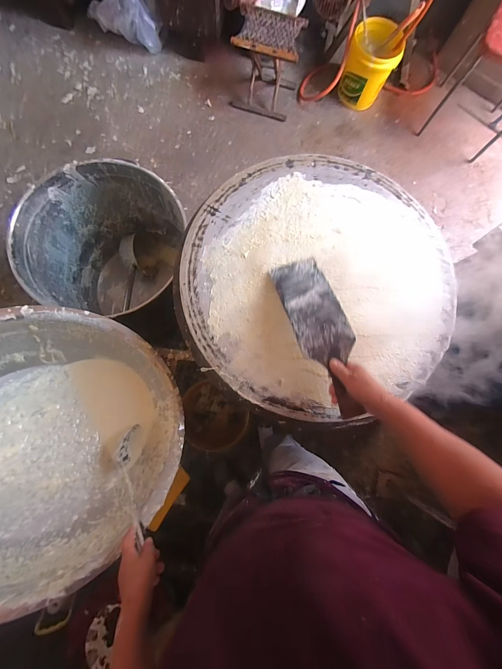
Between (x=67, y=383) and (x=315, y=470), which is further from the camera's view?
(x=67, y=383)

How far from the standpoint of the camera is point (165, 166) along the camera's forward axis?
1.42m

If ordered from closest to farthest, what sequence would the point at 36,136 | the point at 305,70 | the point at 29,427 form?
the point at 29,427 < the point at 36,136 < the point at 305,70

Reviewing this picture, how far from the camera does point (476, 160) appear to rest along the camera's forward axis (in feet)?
5.26

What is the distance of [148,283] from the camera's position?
1.31 metres

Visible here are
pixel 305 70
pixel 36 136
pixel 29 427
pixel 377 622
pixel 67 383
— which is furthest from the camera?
pixel 305 70

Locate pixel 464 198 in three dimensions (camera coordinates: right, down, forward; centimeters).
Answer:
(123.8, -78.7, 155.5)

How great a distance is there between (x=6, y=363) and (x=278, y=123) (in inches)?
68.61

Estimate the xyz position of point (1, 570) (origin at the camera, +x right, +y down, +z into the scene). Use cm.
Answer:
(-46.9, 44.3, 50.2)

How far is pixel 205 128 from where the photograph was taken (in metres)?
1.48

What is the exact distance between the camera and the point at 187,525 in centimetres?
106.2

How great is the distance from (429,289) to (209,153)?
1.37 meters

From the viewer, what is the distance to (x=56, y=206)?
901 mm

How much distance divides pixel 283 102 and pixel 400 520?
2.23m

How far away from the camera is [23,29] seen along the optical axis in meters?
1.46

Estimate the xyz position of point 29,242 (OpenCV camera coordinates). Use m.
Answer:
(-0.702, -0.293, 0.848)

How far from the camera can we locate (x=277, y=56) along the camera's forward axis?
1.24 m

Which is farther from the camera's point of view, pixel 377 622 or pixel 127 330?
pixel 127 330

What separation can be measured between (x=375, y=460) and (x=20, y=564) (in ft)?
4.14

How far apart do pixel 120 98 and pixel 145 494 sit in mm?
1921

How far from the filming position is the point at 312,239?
604 mm

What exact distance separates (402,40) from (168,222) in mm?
1548

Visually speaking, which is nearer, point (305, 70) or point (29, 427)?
point (29, 427)
